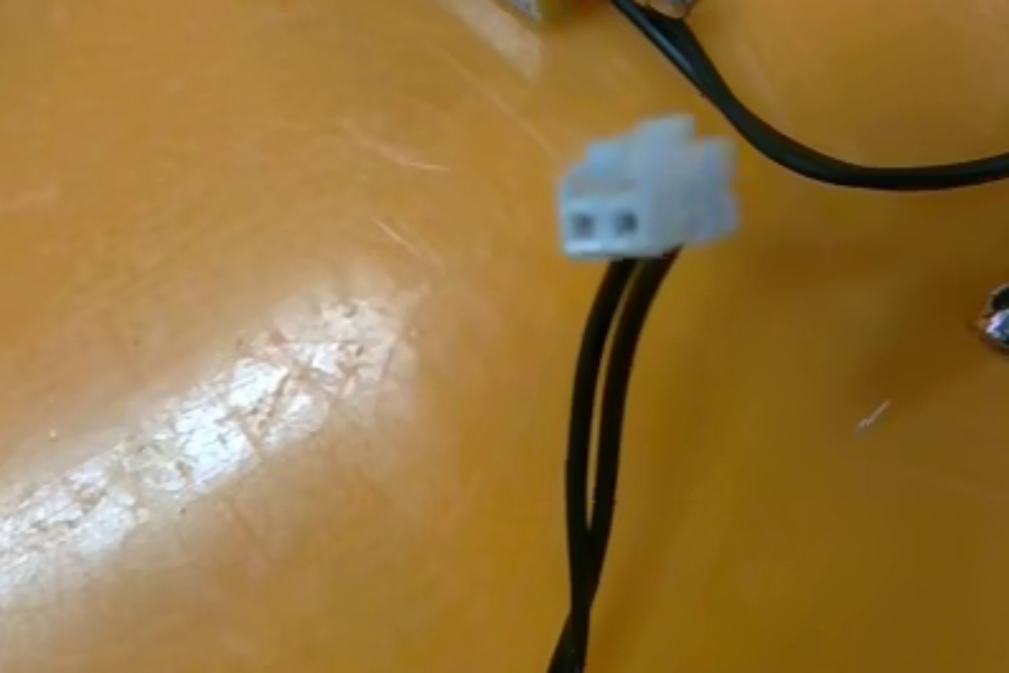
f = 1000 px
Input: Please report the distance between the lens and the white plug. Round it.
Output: 4 inches
